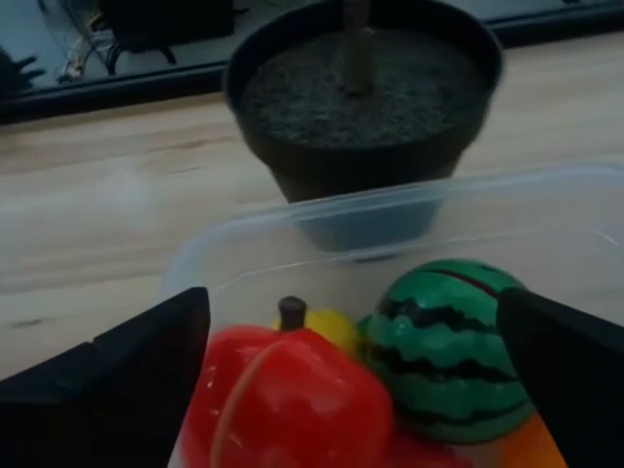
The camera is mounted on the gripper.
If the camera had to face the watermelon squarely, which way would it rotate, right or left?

Right

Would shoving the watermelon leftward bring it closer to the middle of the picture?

Yes

